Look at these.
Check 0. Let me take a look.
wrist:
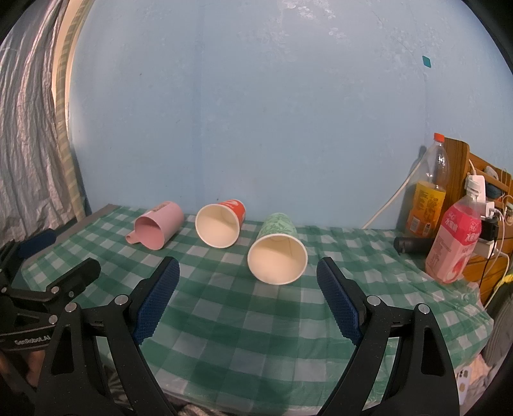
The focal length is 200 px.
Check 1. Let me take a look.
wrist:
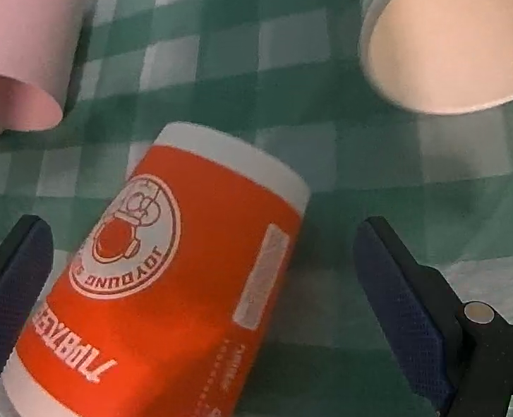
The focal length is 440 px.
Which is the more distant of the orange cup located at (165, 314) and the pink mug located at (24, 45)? Looks like the pink mug.
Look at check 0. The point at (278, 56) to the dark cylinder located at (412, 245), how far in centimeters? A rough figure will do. I get 50 cm.
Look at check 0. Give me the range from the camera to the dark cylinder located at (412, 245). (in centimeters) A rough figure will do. 31 cm from the camera.
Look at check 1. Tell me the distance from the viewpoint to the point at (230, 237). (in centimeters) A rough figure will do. Roughly 13 cm.
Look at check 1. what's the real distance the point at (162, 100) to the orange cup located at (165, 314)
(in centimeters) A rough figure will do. Straight line: 13 cm.
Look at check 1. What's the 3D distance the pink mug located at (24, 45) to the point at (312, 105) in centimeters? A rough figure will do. I'd say 15 cm.
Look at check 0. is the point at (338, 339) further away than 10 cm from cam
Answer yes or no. yes
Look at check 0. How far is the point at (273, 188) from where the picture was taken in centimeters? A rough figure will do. Close to 44 cm.
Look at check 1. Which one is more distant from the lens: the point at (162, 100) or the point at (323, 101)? The point at (162, 100) is more distant.
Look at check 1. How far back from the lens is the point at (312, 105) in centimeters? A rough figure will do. Looks like 18 cm.
